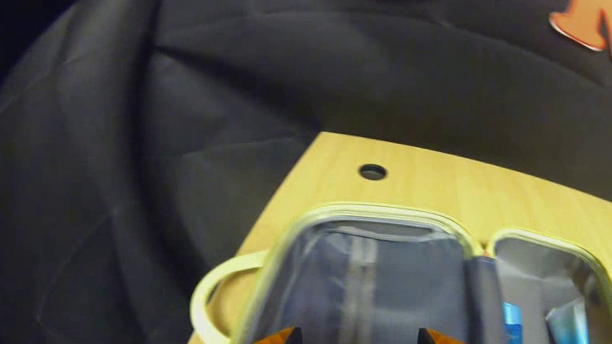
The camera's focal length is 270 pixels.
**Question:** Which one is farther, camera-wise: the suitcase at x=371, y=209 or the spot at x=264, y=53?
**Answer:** spot at x=264, y=53

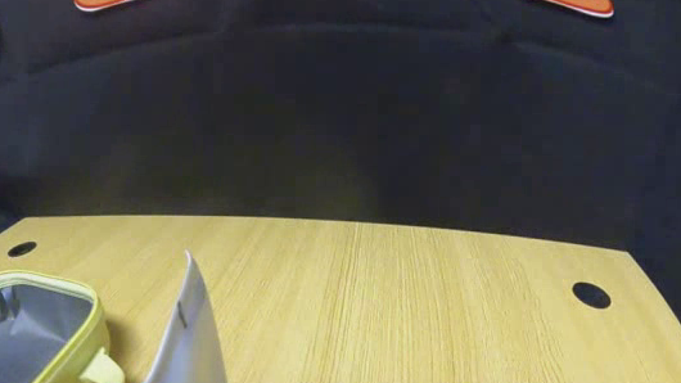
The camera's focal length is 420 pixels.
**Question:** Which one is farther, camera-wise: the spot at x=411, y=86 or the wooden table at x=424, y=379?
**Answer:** spot at x=411, y=86

